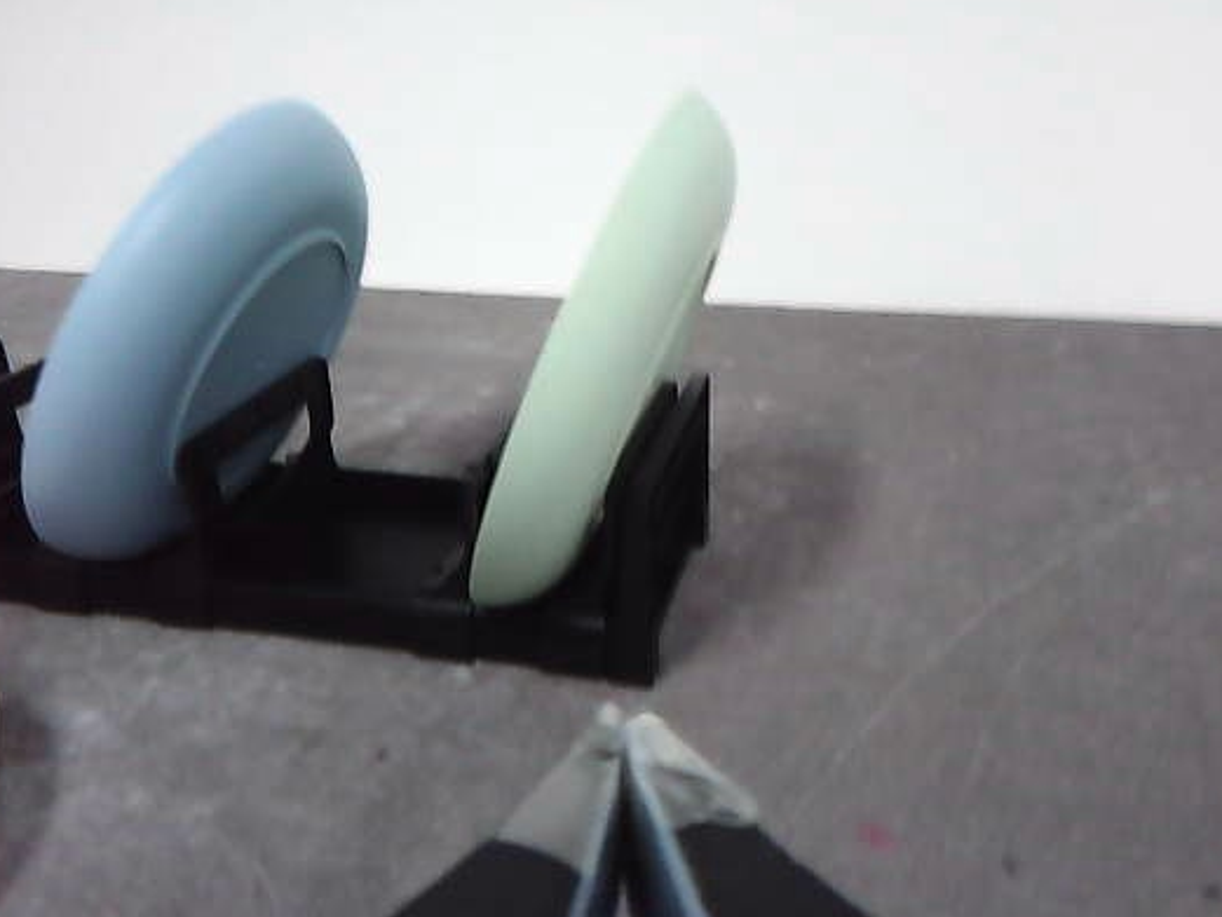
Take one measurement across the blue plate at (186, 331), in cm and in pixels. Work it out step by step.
Real size ~ 18.2 cm
Edge pixels: (31, 521), (348, 145)
Size in pixels = sqrt((348 - 31)**2 + (521 - 145)**2) = 492 px
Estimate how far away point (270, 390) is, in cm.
44.0
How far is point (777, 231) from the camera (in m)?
0.759
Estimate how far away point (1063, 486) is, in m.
0.509
